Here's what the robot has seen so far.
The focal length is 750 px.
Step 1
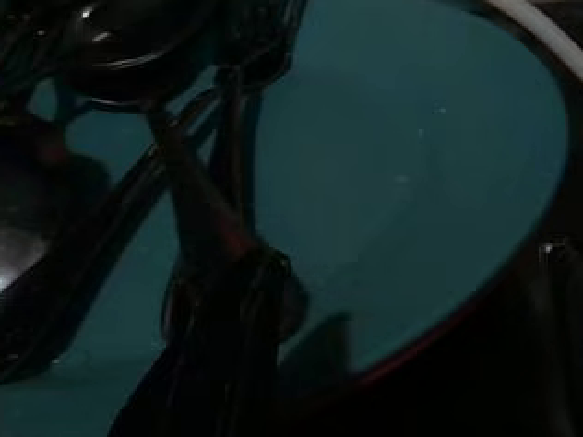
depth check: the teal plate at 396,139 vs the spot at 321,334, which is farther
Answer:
the teal plate at 396,139
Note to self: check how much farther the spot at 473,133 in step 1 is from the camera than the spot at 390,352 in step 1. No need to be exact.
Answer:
around 7cm
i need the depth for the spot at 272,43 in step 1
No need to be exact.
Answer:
around 26cm
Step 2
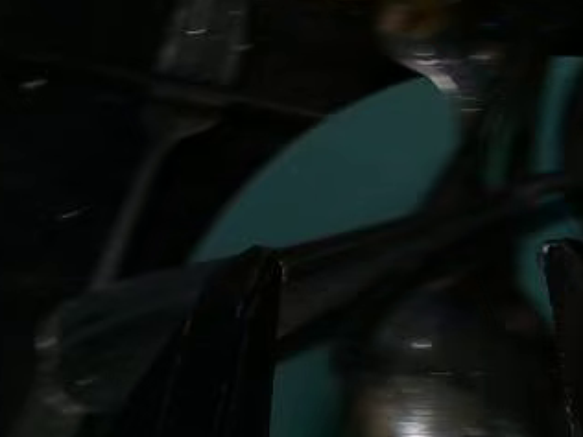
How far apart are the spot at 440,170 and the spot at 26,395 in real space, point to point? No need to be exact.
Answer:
around 11cm
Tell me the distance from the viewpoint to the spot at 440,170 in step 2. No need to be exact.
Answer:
around 18cm
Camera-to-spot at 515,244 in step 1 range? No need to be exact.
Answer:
around 14cm
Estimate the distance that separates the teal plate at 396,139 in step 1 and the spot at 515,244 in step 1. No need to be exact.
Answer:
around 8cm
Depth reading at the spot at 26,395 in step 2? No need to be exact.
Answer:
around 17cm
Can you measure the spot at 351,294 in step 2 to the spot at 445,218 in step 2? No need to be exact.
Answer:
around 3cm
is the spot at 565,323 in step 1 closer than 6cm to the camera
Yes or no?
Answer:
no
